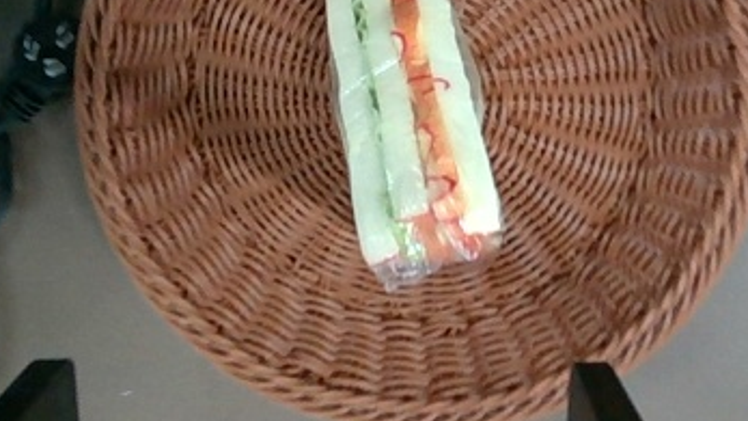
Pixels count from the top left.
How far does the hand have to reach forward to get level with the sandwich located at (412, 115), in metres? approx. 0.149 metres
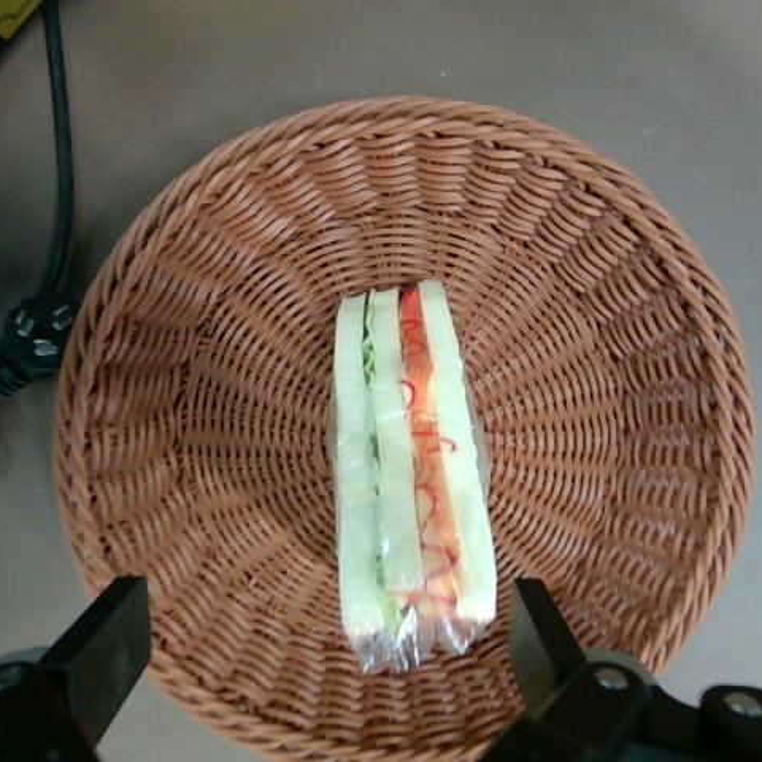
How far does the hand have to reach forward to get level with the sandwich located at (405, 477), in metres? approx. 0.052 metres
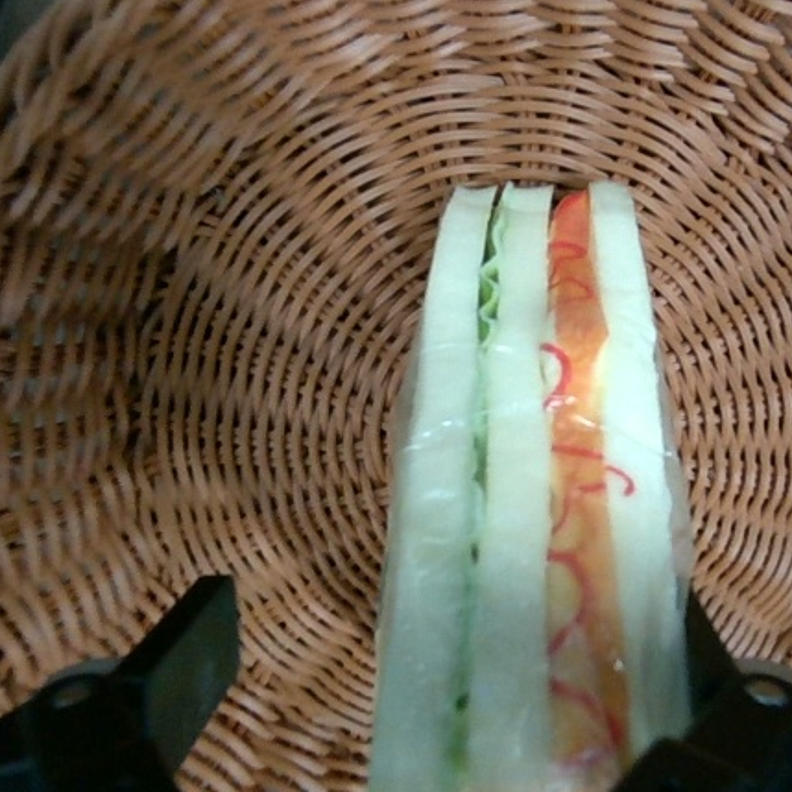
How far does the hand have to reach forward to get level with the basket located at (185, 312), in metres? approx. 0.047 metres
